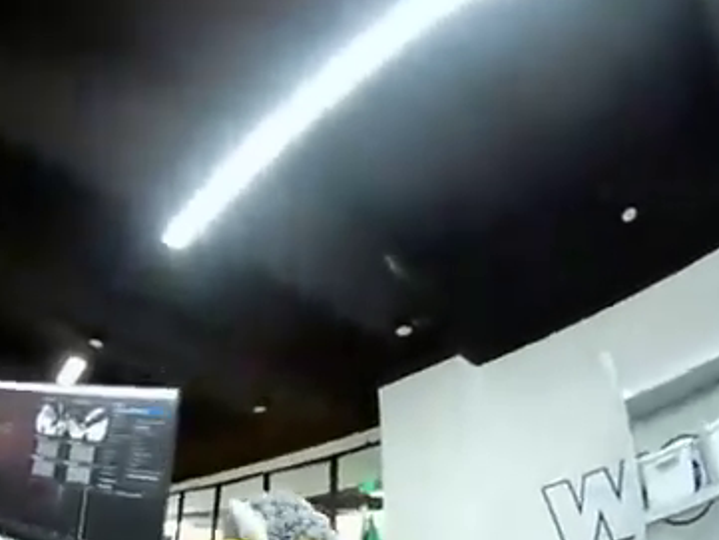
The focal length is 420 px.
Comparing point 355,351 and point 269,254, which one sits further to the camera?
point 355,351

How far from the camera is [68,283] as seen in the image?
7.083ft

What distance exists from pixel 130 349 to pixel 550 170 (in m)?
2.895

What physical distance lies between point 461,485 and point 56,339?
3075mm

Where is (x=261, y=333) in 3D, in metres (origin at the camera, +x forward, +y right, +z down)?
(2.622, -0.623, 0.408)

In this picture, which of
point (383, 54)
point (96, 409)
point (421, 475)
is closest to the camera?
point (96, 409)

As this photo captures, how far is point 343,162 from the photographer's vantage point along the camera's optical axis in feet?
6.001

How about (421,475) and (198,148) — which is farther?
(421,475)

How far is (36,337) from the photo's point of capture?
8.166ft

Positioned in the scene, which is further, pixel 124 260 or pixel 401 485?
pixel 401 485

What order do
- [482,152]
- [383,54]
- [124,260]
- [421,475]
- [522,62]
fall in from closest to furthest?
1. [383,54]
2. [522,62]
3. [482,152]
4. [124,260]
5. [421,475]

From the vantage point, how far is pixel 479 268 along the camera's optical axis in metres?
2.316

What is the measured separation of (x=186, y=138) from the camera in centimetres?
164.6

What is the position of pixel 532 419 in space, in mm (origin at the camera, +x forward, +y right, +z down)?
(2416, 1147, 882)

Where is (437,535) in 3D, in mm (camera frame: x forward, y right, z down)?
(2270, 578, 1629)

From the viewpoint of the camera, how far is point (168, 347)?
2.672 m

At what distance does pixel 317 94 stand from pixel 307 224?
2.642 ft

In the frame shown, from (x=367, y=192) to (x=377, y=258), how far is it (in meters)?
0.421

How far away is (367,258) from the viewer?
7.328 feet

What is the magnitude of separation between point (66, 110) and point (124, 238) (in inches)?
31.41

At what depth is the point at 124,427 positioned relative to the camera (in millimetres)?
668

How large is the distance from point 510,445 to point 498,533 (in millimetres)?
556

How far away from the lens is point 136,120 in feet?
5.059
